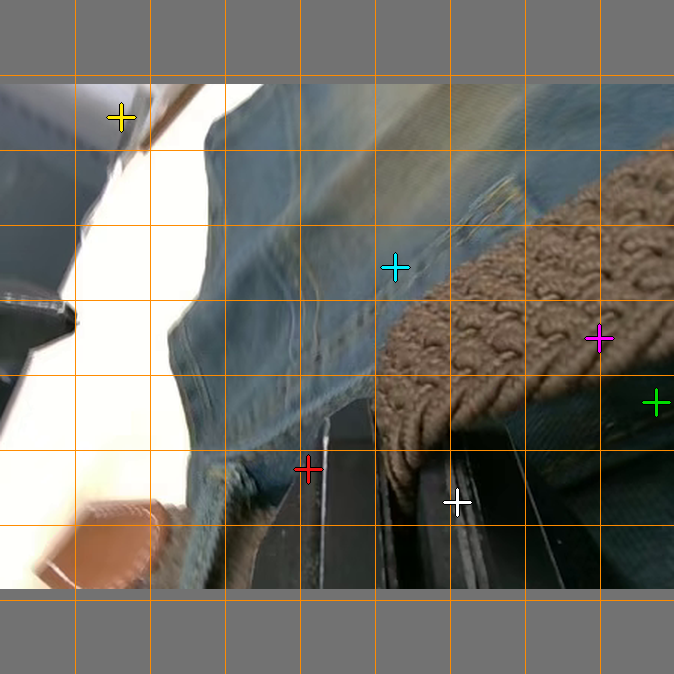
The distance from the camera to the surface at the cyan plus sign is 170 millimeters.
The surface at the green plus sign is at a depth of 78 millimeters.
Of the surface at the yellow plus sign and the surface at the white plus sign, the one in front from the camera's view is the surface at the white plus sign.
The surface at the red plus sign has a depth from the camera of 70 millimeters.
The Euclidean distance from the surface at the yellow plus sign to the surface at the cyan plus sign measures 847 millimeters.
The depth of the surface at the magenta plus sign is 60 millimeters.
